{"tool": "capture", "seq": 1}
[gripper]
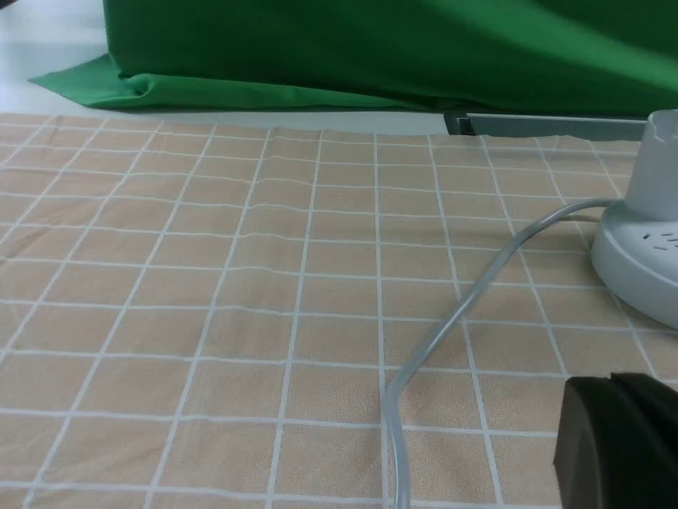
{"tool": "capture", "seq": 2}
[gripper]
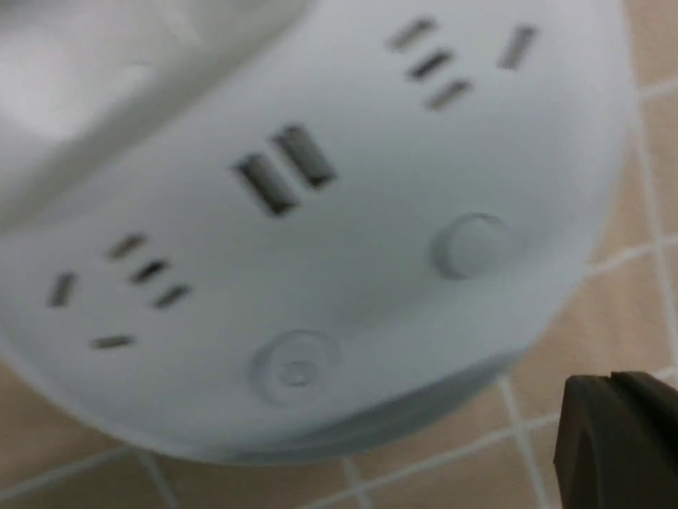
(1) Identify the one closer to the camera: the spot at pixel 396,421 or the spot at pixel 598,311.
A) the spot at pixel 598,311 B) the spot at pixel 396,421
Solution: B
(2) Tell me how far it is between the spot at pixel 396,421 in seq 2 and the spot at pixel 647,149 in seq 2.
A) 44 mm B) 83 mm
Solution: B
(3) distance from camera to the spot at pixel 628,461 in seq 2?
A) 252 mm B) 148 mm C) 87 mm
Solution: C
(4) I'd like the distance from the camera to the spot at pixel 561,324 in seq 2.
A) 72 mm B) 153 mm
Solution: B
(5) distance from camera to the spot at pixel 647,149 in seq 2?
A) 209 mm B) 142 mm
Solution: B
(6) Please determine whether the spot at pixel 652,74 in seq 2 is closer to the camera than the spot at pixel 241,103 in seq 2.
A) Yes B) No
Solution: B
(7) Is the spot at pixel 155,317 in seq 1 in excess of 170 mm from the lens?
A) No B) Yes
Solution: B
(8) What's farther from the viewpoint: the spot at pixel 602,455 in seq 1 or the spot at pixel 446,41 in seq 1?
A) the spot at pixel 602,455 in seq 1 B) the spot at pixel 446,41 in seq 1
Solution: B
